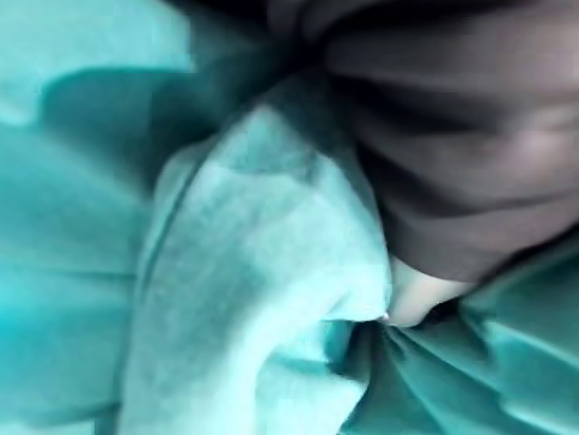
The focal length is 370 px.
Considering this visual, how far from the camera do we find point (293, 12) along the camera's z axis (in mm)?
95

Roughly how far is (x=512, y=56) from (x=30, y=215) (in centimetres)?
10.2

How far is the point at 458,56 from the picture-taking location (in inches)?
2.88

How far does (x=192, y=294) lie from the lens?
64 millimetres

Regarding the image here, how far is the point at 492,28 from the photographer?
71mm

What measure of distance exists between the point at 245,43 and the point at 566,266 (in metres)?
0.076

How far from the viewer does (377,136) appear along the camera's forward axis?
0.073m

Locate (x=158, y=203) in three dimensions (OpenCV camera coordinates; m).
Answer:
(-0.030, -0.003, 0.085)

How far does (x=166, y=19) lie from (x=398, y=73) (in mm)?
50

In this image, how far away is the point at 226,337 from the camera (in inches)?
2.58

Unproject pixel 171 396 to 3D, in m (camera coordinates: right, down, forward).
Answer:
(-0.031, 0.047, 0.093)

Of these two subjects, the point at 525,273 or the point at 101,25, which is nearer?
the point at 525,273

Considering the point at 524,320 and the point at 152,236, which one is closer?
the point at 524,320

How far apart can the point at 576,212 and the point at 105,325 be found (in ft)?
0.283

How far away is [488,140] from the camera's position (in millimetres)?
84

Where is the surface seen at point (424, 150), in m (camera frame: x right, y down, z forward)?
(0.027, -0.013, 0.077)

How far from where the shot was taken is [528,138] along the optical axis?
0.082 metres

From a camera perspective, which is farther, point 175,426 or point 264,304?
point 175,426

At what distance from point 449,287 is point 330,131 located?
0.039 meters

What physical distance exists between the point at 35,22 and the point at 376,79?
3.15 inches

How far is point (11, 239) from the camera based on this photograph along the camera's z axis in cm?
7.6
